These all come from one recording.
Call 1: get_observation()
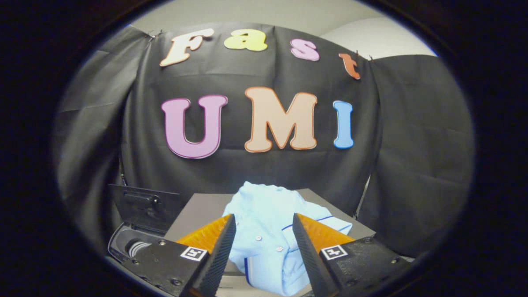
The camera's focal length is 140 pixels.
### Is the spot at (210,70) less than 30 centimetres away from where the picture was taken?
no

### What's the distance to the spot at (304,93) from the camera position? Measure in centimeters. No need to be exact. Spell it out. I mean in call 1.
sixty centimetres

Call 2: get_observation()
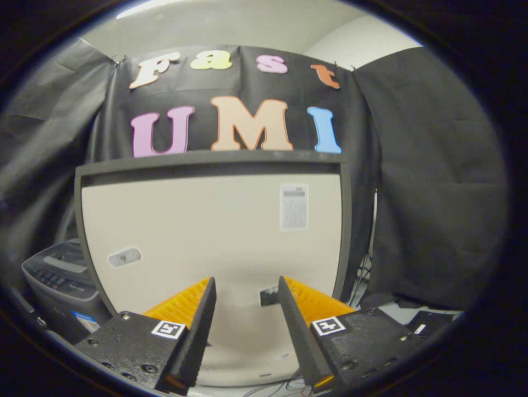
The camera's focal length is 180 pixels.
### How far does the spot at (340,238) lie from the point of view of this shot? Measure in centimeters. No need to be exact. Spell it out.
twenty-three centimetres

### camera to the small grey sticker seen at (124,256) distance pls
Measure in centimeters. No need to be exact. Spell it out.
sixteen centimetres

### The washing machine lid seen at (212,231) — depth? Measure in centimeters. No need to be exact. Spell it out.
eighteen centimetres

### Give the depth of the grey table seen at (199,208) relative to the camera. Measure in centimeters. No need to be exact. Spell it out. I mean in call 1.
thirty centimetres

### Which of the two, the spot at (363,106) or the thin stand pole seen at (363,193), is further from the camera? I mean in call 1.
the thin stand pole seen at (363,193)

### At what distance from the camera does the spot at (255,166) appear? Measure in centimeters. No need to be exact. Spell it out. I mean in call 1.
sixty centimetres

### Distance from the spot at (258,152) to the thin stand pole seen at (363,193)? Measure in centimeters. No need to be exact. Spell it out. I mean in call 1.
ninety-eight centimetres

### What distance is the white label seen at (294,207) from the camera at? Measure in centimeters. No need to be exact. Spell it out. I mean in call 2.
twenty-one centimetres

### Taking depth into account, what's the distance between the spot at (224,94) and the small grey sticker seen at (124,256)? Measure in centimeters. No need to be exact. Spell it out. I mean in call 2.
seventy-eight centimetres

